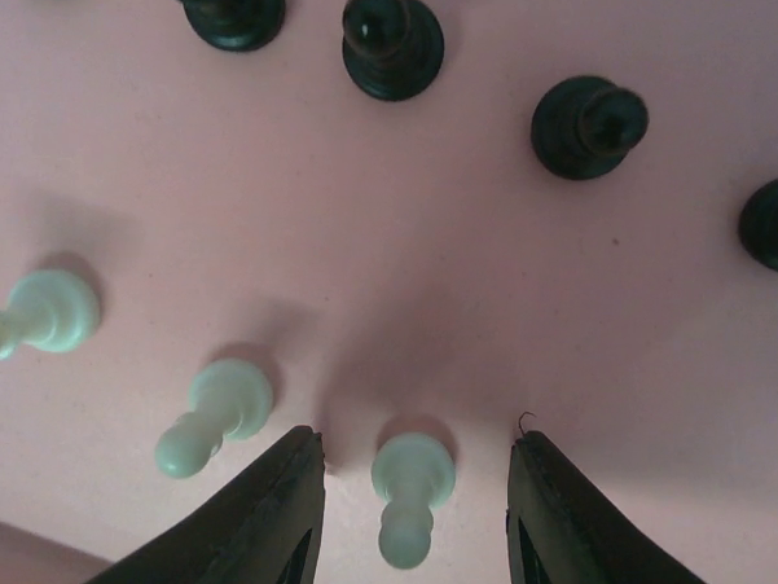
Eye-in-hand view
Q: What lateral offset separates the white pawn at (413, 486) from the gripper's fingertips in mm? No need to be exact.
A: Left 1mm.
